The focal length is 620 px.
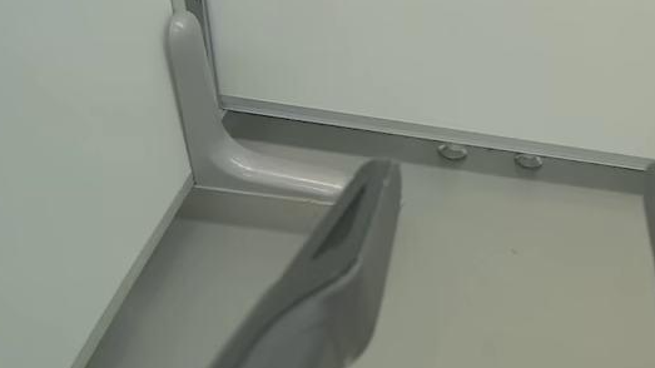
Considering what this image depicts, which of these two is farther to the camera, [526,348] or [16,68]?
[526,348]

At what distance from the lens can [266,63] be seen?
0.724 metres

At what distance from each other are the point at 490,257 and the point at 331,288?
2.087 feet

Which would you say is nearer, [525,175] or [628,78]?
[628,78]

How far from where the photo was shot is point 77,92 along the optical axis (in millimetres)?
455

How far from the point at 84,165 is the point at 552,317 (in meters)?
0.451

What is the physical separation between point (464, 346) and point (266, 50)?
38.6 cm

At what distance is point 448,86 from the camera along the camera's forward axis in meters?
0.690

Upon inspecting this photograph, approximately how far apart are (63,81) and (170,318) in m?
0.286

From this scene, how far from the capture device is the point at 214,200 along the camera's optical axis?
29.76 inches

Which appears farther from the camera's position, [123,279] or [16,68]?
[123,279]

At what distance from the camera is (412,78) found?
0.694m

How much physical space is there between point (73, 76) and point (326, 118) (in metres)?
0.349

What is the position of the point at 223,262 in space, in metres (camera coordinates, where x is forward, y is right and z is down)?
(0.696, -0.103, 0.080)

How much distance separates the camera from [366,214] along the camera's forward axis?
9.3 centimetres

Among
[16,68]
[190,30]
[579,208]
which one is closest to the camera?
[16,68]

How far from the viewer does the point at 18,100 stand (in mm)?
403

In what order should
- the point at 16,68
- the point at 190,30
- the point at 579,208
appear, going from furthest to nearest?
1. the point at 579,208
2. the point at 190,30
3. the point at 16,68

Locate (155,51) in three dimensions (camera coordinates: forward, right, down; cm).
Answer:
(54.9, -13.6, -11.0)

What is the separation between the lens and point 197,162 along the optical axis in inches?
25.64

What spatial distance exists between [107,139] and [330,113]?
11.84 inches

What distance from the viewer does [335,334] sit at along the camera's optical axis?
0.268 ft

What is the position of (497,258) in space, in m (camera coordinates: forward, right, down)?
(0.683, 0.193, 0.087)
